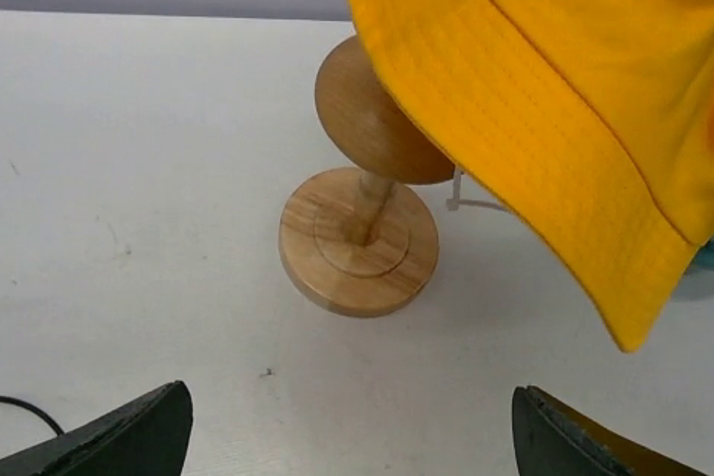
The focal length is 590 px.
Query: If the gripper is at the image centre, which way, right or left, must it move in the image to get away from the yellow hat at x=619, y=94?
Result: Left.
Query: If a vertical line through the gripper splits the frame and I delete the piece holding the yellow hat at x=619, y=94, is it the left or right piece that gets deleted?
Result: Right.
